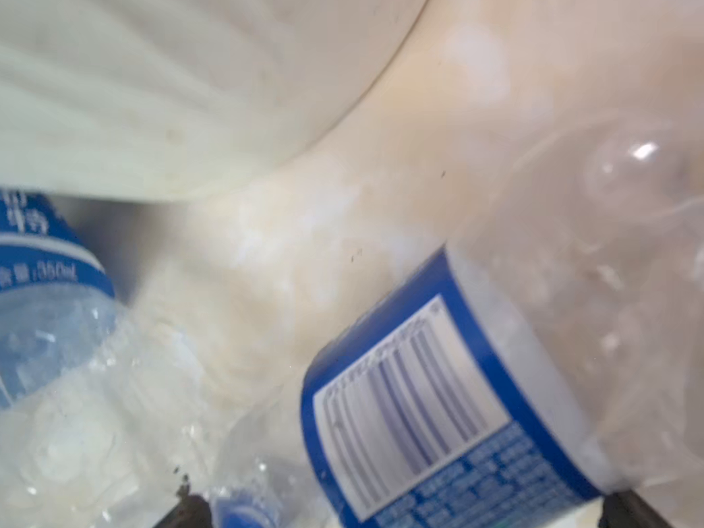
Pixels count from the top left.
Distance of point [475, 75] from the lens in m? -> Roughly 0.131 m.
How far is point [3, 510] from where the picture was taken in m? -> 0.119 m from the camera.
For this image, is the camera closer to point [433, 139] or not, when compared with point [135, 140]? -> No
How much distance separates the camera from point [235, 184] in m? -> 0.156 m or so.
